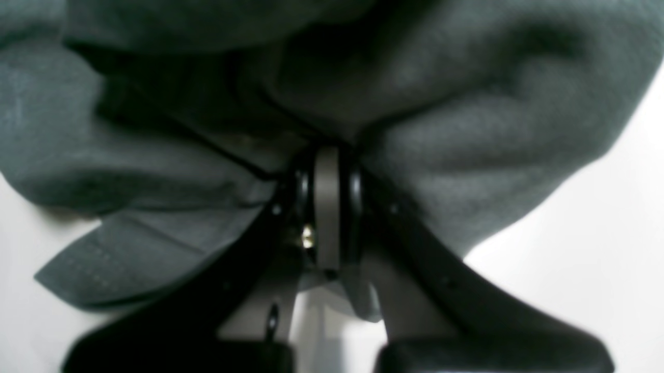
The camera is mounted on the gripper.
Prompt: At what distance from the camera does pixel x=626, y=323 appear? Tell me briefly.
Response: Approximately 14.4 centimetres.

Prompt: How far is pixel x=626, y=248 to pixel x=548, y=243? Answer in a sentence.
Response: They're about 4.2 centimetres apart.

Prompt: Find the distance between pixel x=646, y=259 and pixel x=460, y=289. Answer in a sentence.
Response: The distance is about 15.3 centimetres.

